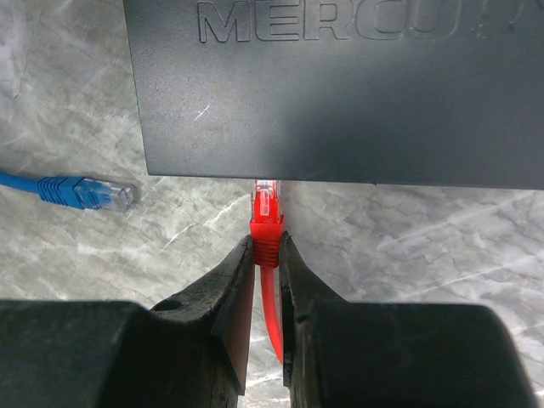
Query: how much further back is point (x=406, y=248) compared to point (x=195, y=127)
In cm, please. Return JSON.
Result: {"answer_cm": 3.2}
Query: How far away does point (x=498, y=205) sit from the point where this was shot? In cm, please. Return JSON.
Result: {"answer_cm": 13.3}
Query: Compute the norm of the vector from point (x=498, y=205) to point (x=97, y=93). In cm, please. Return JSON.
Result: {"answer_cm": 17.2}
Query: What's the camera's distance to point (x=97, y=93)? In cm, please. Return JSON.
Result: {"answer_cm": 14.2}
